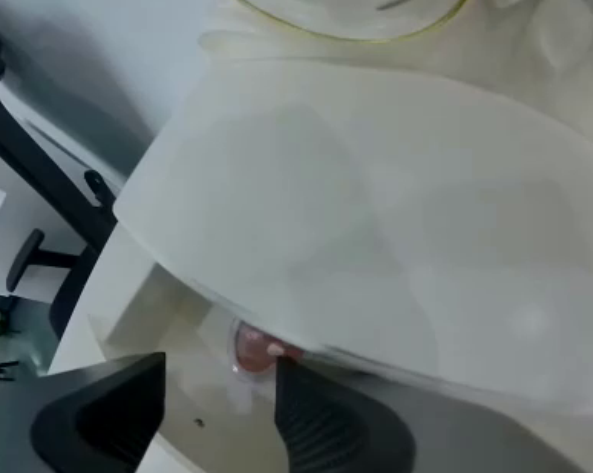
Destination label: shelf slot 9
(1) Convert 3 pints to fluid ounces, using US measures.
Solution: Three US pints is 48 US fluid ounces.
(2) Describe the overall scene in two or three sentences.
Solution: A gripper with two dark fingers is reaching toward a cream recess beneath a large, smooth, pale surface. A small reddish round item sits partly hidden under the edge of that surface. Part of a black chair is visible on the left, beside a pale wall.
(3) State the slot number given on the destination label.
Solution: Slot 9
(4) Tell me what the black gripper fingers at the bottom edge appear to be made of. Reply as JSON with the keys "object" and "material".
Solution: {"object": "gripper fingers", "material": "plastic or rubber"}
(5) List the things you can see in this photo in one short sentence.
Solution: I can see two black gripper fingers, a large smooth white surface, a cream recess with a small reddish round item in it, part of a black chair, and a yellow-edged item at the top.
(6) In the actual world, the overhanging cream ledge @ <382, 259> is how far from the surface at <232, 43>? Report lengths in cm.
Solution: 15.1 cm
